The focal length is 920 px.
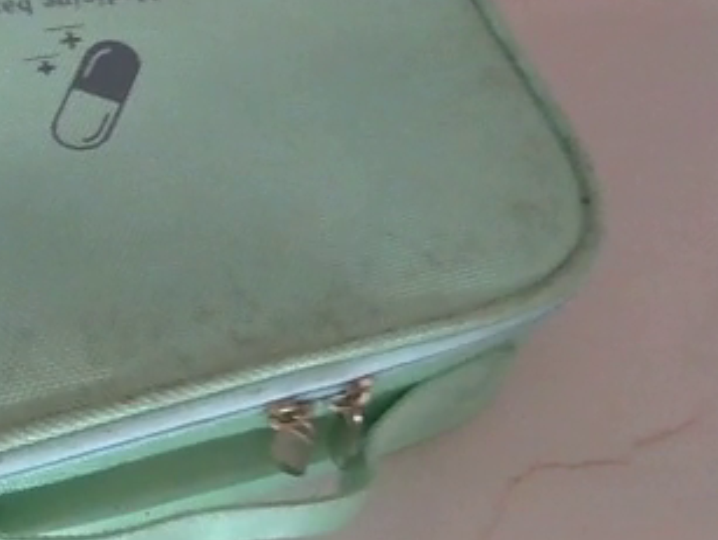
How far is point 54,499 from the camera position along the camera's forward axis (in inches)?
8.69

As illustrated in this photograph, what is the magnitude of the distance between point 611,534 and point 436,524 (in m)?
0.055

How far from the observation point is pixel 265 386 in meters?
0.212

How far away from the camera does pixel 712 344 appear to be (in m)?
0.342

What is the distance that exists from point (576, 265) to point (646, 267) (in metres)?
0.129

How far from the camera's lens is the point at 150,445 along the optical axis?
0.215 meters

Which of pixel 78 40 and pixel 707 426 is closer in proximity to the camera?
pixel 78 40

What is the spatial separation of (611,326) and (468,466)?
3.08 inches

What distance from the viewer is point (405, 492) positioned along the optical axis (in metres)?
0.297

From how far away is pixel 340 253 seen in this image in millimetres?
230

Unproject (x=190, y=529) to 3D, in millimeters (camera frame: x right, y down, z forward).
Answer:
(-42, 63, 228)

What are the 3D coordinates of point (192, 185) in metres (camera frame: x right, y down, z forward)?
(-0.043, -0.022, 0.235)

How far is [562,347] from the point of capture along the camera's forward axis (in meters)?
0.332

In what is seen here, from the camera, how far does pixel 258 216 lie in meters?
0.233

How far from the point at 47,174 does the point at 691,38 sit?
314mm

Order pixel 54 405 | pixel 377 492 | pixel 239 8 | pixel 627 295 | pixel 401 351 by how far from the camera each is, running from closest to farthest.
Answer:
pixel 54 405, pixel 401 351, pixel 239 8, pixel 377 492, pixel 627 295

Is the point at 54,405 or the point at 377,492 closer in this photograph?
the point at 54,405

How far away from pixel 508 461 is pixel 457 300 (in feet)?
0.325

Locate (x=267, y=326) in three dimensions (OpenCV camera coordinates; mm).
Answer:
(-22, 13, 218)

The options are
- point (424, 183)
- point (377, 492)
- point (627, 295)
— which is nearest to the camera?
point (424, 183)

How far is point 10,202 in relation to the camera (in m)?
0.225

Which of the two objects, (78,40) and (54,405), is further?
(78,40)

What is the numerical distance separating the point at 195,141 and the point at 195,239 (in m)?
0.031
